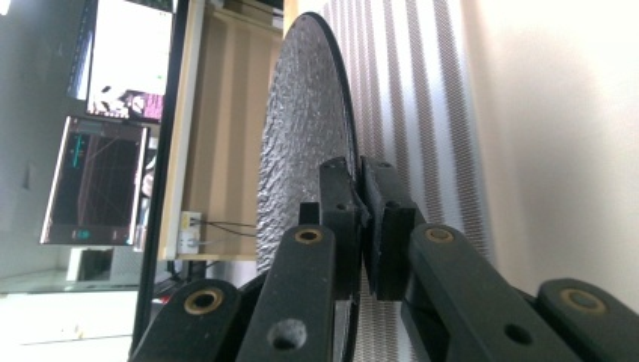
Prompt: For point (68, 306) and point (163, 74), which is farther from the camera? Tell me briefly.
Response: Point (68, 306) is the more distant one.

Prompt: How far is the striped mat near (415, 97) located from point (17, 210)? No need to be exact. Tell me briefly.
Response: roughly 3.2 metres

Prompt: For this image, determine the depth of the striped mat near (415, 97). No need to be exact. Tell me briefly.
Response: The depth is 0.2 metres.

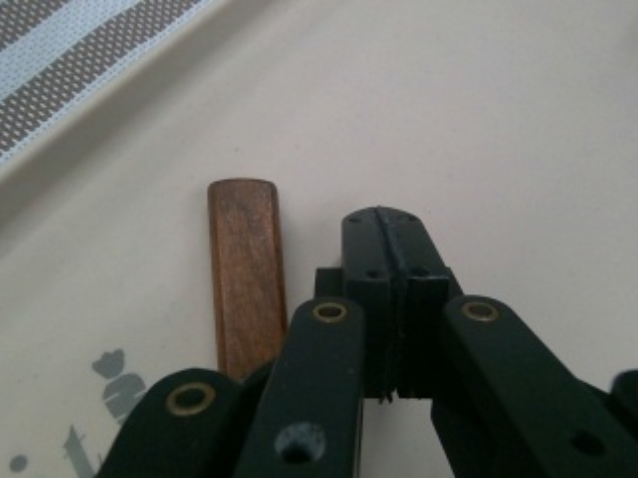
Prompt: For the tray near (527, 120) and point (48, 323), which is farther from the camera? Tell me briefly.
Response: The tray near (527, 120) is the more distant one.

Prompt: How far is the tray near (527, 120) located from the brown wooden utensil handle near (246, 269)? No need to be exact. Tell me briefly.
Response: roughly 0.1 metres

Prompt: For this image, determine the depth of the brown wooden utensil handle near (246, 269). No need to be exact. Tell me briefly.
Response: The depth is 0.1 metres.

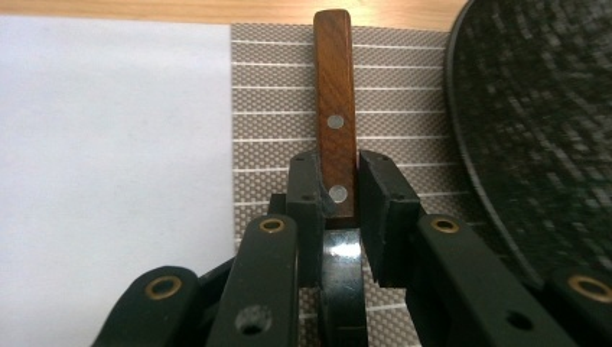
Prompt: How far is the striped placemat near (274, 116) located from the plate near (541, 123)? No need to be exact. Tell me briefly.
Response: roughly 0.1 metres

Prompt: For this image, determine the depth of the brown wooden handle near (335, 109). No need to be exact. Tell me briefly.
Response: The depth is 0.1 metres.

